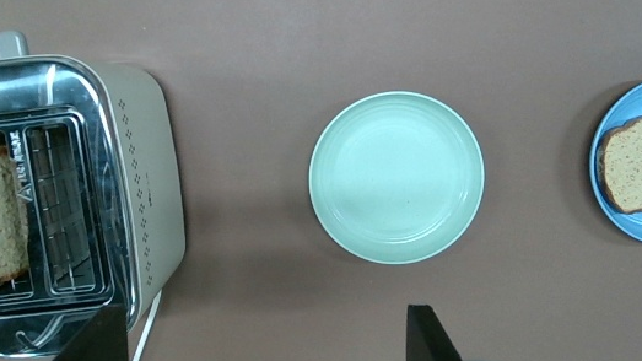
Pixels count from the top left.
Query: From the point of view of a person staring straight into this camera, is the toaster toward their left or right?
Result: right
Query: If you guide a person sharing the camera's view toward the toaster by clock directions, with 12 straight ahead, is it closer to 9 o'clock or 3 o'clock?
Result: 9 o'clock
